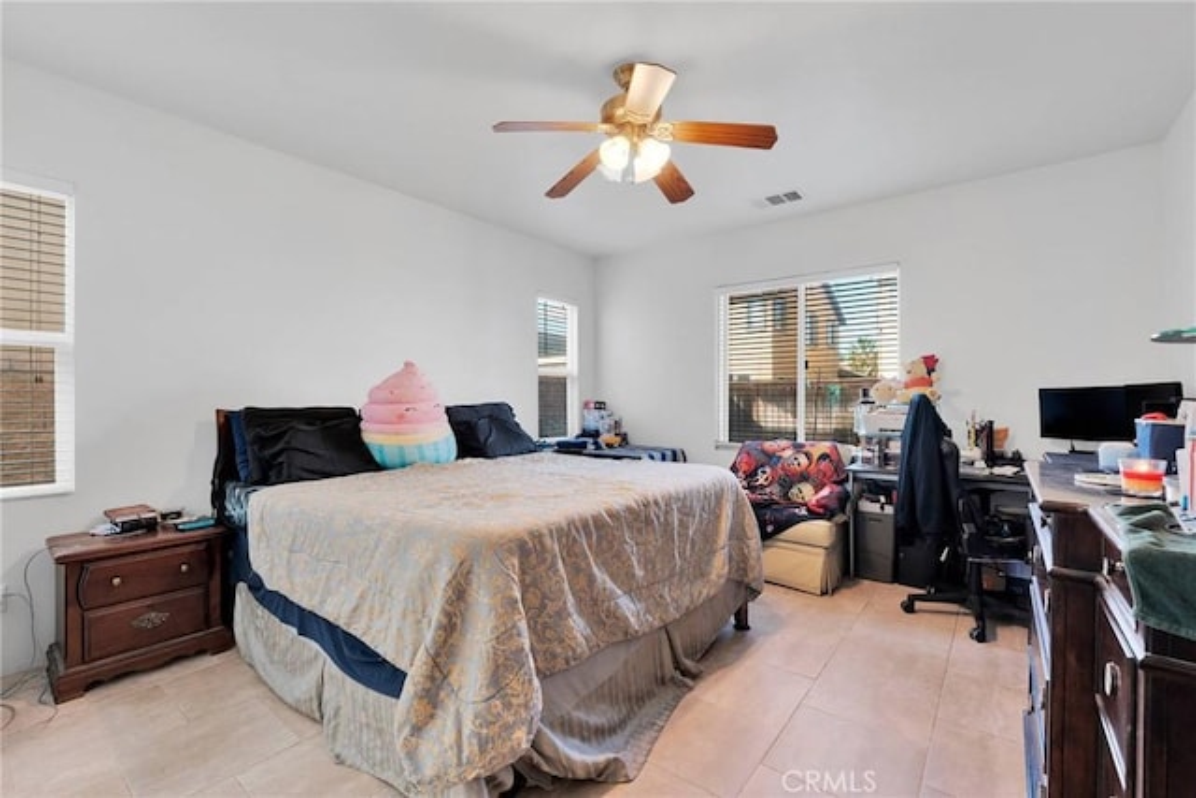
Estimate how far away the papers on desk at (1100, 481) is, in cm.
142.0
